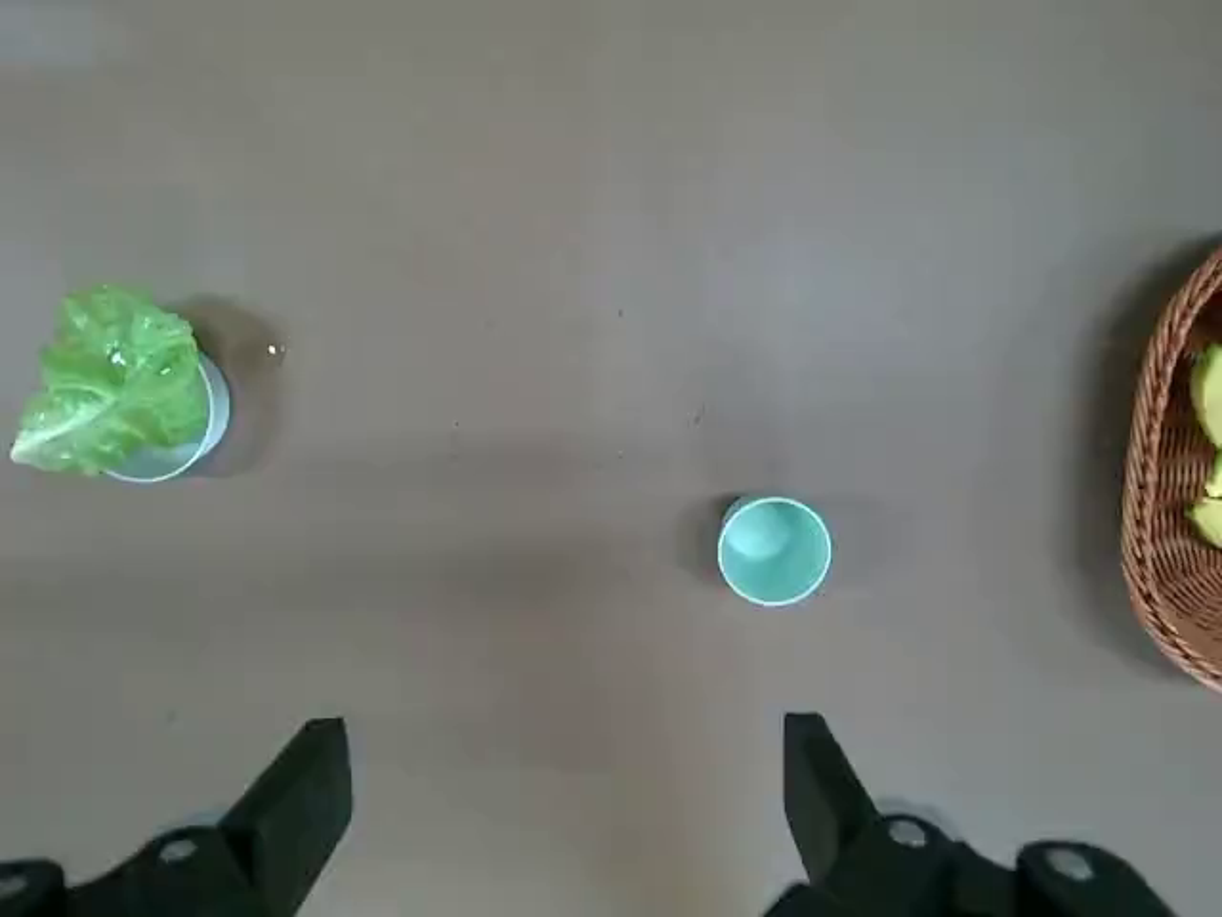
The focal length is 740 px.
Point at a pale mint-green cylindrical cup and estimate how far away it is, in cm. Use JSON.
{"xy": [774, 545], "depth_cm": 56.9}
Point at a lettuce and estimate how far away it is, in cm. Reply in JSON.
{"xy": [125, 390], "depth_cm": 55.6}
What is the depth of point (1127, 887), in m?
0.085
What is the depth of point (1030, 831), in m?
0.614
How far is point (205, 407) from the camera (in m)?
0.554
